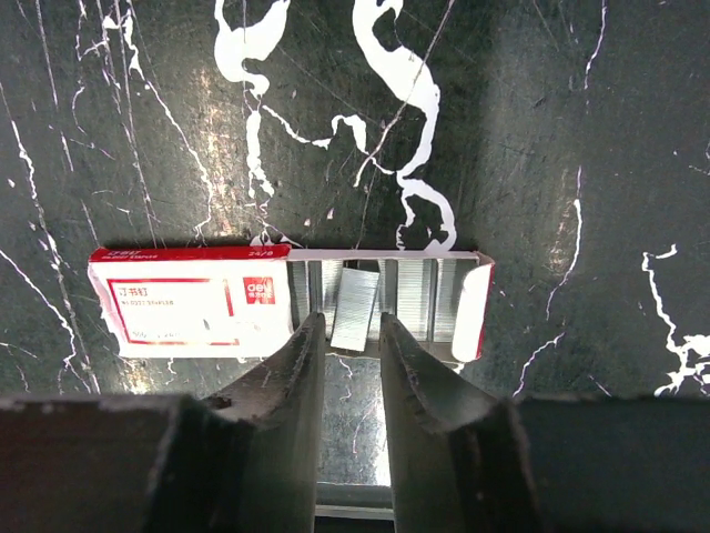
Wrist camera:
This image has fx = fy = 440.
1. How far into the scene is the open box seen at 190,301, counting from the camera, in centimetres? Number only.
14.7
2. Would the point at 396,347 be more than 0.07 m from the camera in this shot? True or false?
true
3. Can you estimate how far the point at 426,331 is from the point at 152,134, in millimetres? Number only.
113
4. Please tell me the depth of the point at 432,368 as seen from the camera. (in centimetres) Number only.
9.7
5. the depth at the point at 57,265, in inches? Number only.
6.2
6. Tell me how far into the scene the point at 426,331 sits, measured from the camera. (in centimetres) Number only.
16.0
